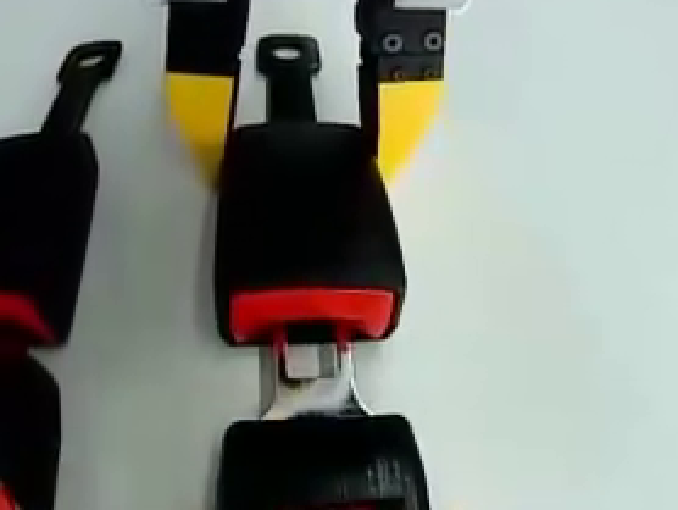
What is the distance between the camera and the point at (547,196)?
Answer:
20.8 cm
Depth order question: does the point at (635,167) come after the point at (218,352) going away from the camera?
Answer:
yes
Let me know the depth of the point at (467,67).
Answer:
25.0 cm
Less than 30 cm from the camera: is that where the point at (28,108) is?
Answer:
yes
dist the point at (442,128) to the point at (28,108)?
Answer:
18.9 cm
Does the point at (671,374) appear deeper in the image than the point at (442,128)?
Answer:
no
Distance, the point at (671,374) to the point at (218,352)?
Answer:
16.9 cm
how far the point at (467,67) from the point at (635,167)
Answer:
10.0 cm
